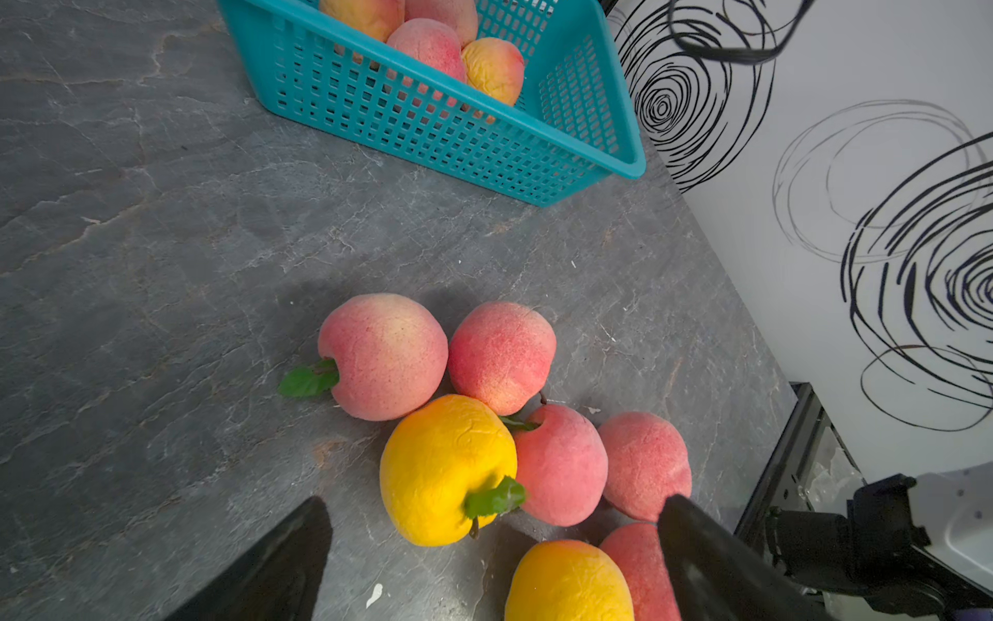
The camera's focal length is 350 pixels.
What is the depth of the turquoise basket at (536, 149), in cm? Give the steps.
Actual size ≈ 33.0 cm
Opposite edges: (261, 103), (630, 103)
Apparent size = 630 - 261 = 369 px
Distance = focal length * actual size / apparent size = 350 * 33.0 / 369 = 31.3 cm
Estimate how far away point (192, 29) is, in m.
0.263
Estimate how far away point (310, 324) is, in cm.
23.6
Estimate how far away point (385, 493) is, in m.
0.190
